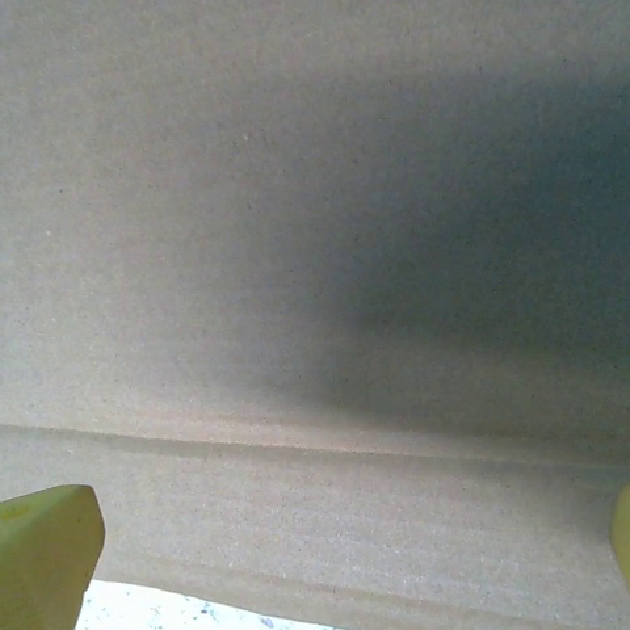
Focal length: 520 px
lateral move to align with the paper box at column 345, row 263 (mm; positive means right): -2
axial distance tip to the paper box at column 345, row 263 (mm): 47
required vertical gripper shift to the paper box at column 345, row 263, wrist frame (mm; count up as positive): 30
